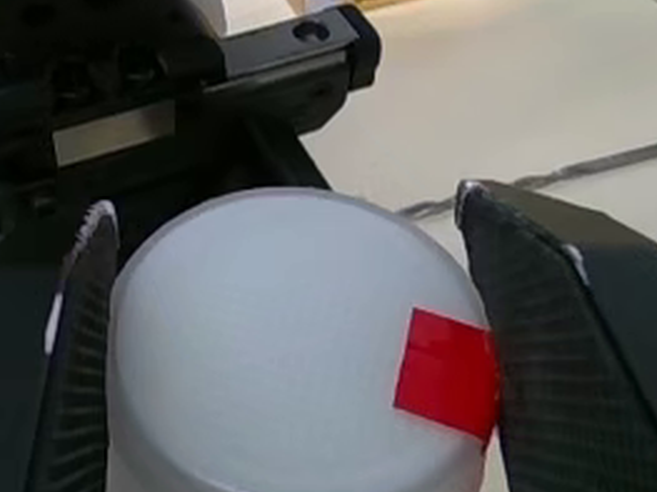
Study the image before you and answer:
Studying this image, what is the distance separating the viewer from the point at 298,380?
90mm

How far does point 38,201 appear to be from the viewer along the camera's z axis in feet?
0.462

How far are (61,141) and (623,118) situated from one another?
0.980 ft

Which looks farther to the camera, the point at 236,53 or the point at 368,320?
the point at 236,53

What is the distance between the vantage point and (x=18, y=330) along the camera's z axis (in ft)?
0.231

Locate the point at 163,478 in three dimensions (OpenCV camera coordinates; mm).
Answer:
(-15, 20, 87)

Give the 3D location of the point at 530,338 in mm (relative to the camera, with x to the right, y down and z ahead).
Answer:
(17, 8, 87)

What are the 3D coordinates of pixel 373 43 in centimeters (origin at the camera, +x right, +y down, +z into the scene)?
(0.7, -3.3, 15.9)

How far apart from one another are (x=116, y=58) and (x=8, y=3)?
0.018m

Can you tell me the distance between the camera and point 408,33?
418 mm

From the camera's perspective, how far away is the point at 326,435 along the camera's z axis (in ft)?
0.288

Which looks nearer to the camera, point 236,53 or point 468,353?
point 468,353

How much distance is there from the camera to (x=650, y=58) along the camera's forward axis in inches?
16.43

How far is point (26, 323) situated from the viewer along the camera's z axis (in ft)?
0.234

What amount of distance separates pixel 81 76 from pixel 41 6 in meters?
0.013

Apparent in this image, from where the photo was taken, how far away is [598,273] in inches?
3.07

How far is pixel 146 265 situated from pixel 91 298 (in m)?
0.015

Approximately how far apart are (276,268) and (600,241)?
0.032 meters

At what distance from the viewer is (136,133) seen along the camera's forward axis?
14.3 cm

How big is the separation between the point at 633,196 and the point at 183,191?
0.247m
